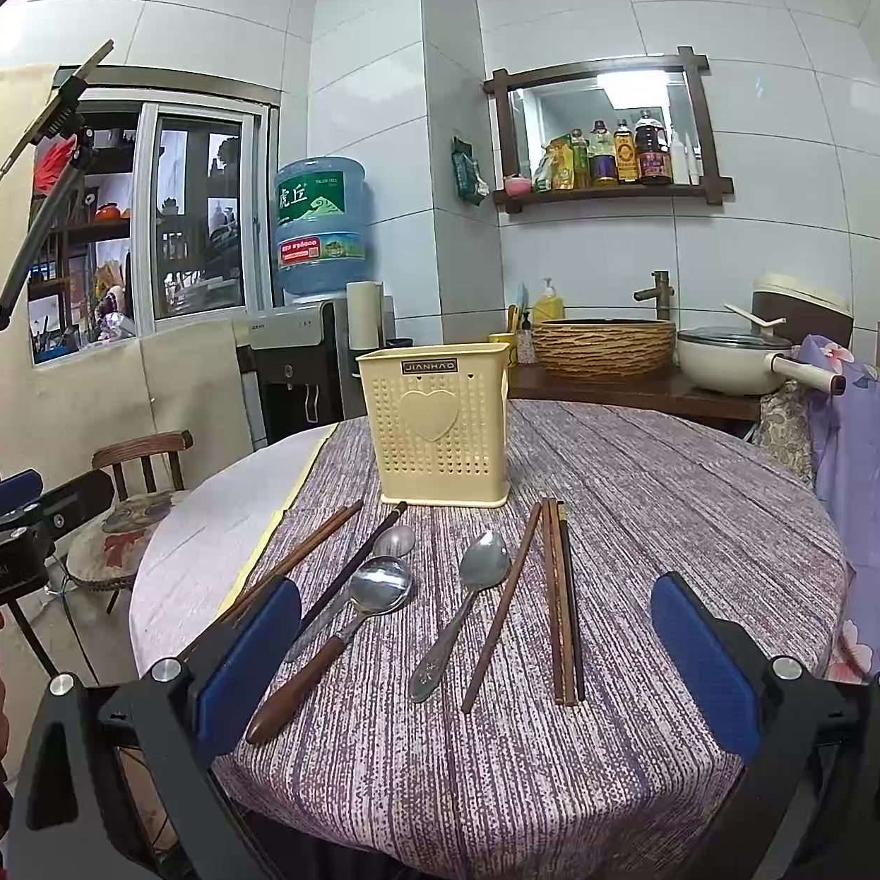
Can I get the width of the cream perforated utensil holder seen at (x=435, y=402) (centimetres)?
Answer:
13.3 centimetres
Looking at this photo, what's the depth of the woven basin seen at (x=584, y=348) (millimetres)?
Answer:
939 millimetres
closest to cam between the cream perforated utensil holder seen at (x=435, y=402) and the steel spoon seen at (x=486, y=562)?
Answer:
the steel spoon
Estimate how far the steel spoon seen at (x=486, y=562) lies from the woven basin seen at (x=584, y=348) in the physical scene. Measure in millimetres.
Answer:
741 millimetres
